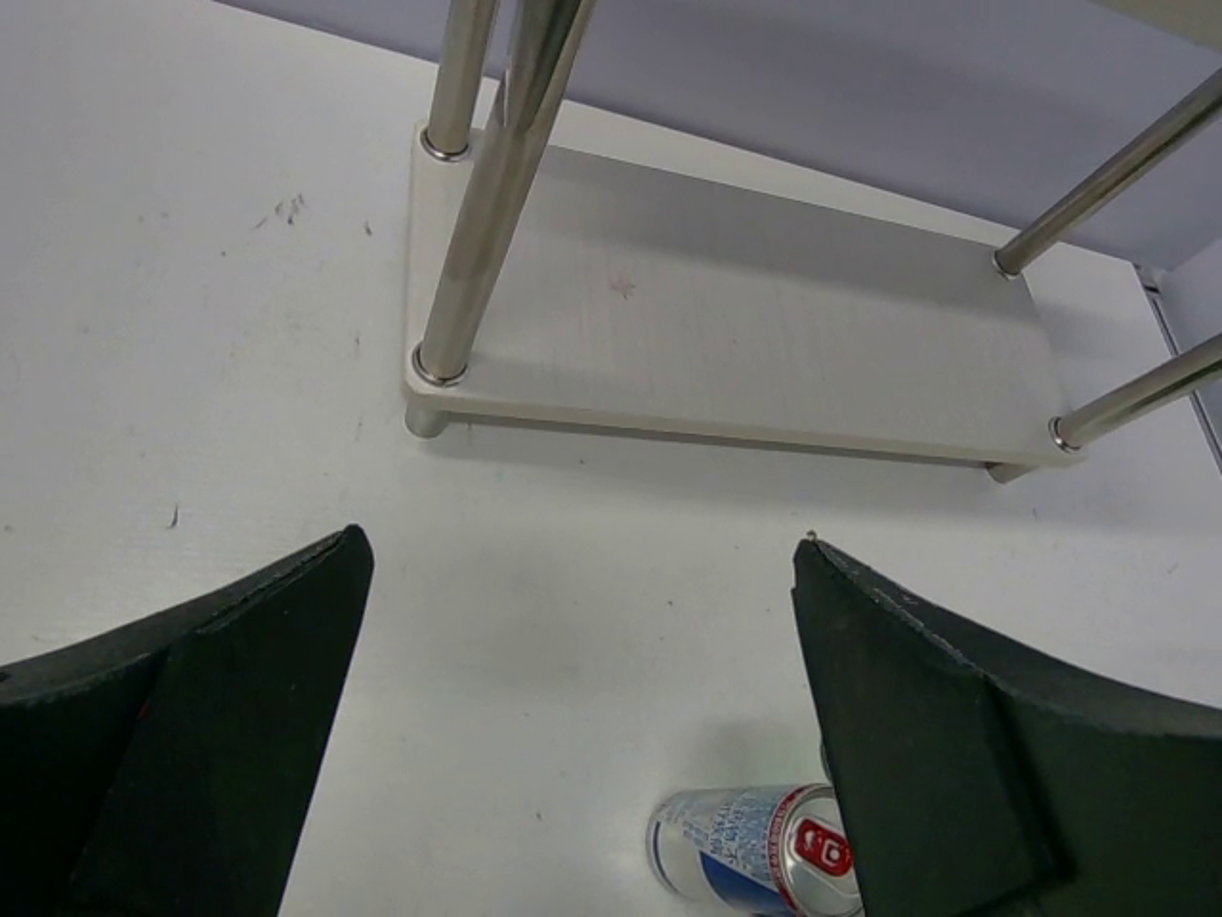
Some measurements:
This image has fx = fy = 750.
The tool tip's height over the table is 27.5 cm.
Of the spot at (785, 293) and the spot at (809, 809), the spot at (809, 809) is higher.
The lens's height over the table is 41.1 cm.
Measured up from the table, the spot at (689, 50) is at 6.9 cm.
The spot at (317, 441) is 0.0 cm above the table.
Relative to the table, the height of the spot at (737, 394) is 6.5 cm.
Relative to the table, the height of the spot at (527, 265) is 6.5 cm.
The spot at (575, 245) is 6.4 cm above the table.
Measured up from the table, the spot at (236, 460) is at 0.0 cm.
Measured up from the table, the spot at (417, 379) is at 6.5 cm.
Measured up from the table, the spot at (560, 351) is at 6.6 cm.
